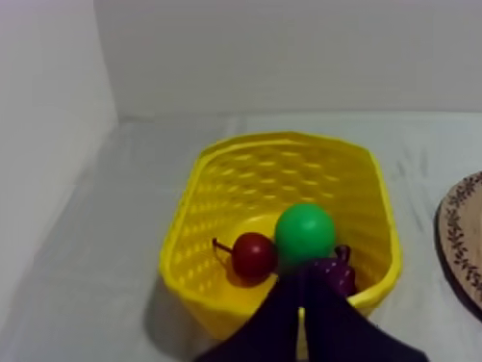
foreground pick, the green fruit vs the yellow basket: green fruit
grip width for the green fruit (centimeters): 6.4
